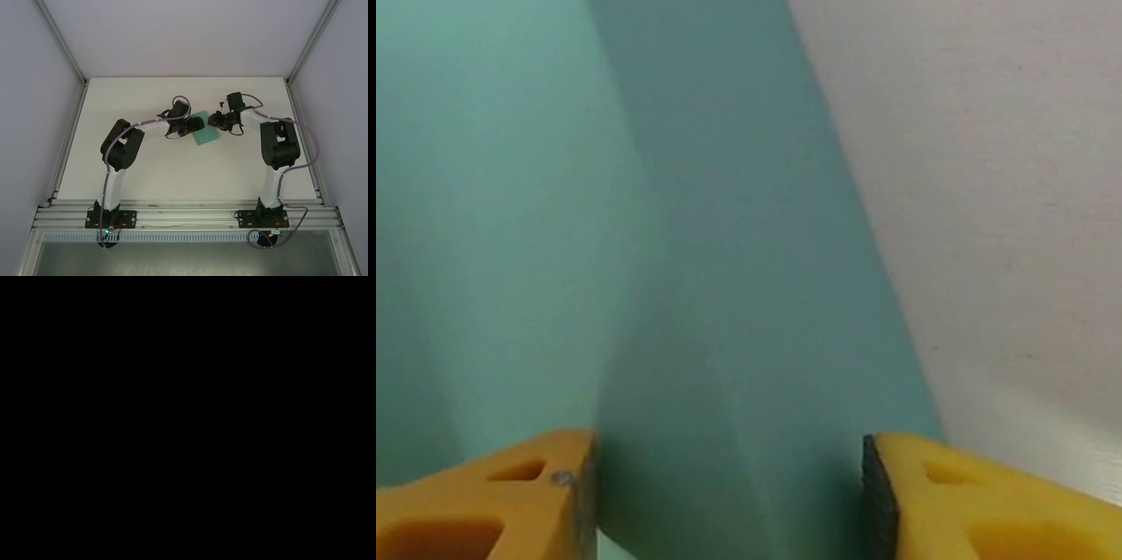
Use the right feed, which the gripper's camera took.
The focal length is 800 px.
> Determine the left-right offset of the paper box at [547, 159] from the fingertips. I need it in mm.
Left by 23 mm
> how far is the paper box at [547, 159] in front of gripper along the direction its pointing
I need it in mm.
16 mm
> In the wrist-mounted camera's picture, how far above or below the tool's aim does the paper box at [547, 159] appear, in mm?
Up by 34 mm
